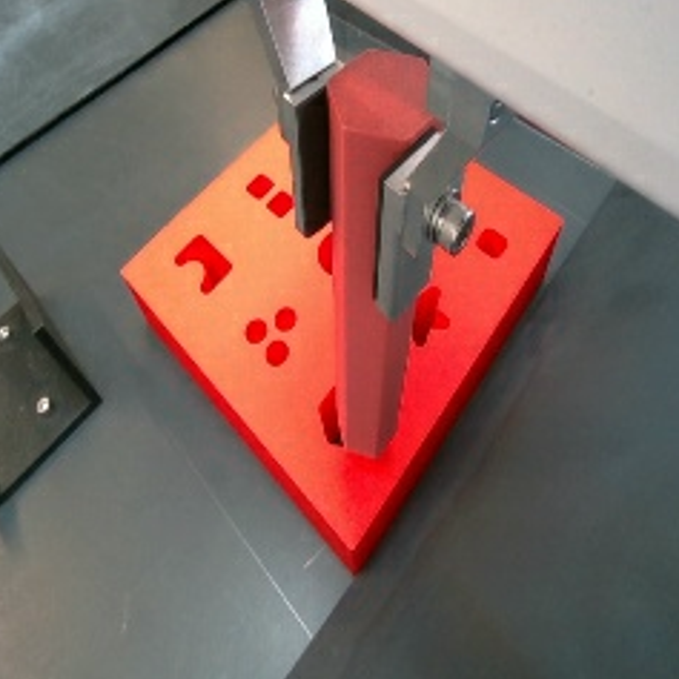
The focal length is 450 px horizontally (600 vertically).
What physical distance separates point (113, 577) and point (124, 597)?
0.044ft

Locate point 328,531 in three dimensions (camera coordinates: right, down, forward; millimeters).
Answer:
(-6, 82, 253)

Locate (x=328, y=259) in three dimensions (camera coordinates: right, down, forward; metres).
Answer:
(-0.009, -0.045, 0.334)

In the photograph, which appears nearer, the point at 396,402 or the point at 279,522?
the point at 396,402

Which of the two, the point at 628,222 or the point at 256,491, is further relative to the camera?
the point at 628,222

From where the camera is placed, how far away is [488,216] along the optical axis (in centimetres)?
32.3

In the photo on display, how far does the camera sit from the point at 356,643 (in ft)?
0.746

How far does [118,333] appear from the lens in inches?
14.40

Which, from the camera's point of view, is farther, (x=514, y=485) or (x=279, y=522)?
(x=279, y=522)

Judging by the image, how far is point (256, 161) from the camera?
367mm

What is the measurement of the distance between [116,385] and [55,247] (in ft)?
0.487

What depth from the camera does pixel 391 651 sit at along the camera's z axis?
0.209m

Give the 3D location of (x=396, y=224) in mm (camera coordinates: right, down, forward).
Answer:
(16, -24, 123)

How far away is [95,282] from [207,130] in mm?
169

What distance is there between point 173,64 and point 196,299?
332mm

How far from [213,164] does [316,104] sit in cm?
34.3

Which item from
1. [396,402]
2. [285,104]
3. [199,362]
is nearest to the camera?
[285,104]

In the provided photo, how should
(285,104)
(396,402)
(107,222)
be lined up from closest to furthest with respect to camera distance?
1. (285,104)
2. (396,402)
3. (107,222)

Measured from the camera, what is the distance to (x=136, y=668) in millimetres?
260

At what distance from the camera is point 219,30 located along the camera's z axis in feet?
1.820

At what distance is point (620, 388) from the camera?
0.223 metres

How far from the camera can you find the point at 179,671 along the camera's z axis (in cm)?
25.8

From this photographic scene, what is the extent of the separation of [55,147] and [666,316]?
56.1 cm
